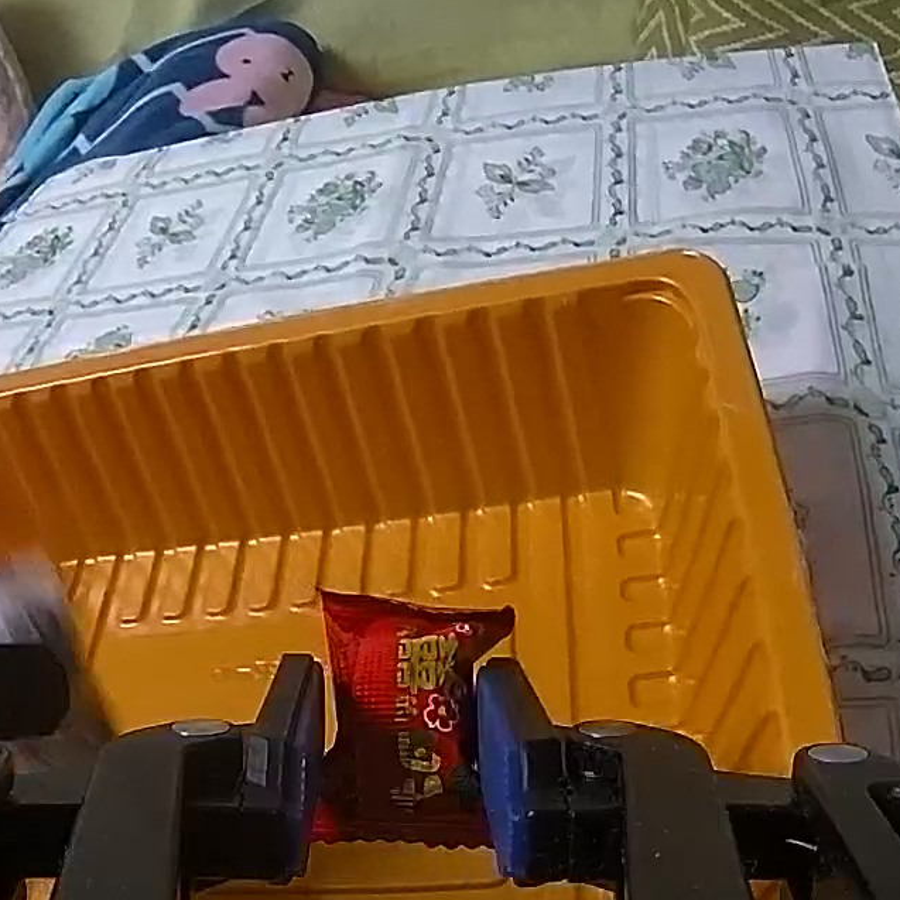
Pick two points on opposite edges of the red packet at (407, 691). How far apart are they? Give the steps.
Actual size ≈ 3.2 cm
Endpoints: (392, 841), (416, 605)
Apparent size = √((416 - 392)² + (841 - 605)²) = 237 px
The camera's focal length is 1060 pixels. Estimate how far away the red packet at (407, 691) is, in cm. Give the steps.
Depth = focal length × actual size / apparent size = 1060 × 3.2 / 237 = 14.3 cm
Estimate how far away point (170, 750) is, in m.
0.09
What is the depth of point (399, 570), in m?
0.32
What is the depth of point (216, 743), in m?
0.10
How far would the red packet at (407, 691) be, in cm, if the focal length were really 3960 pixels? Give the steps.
Depth = focal length × actual size / apparent size = 3960 × 3.2 / 237 = 53.5 cm
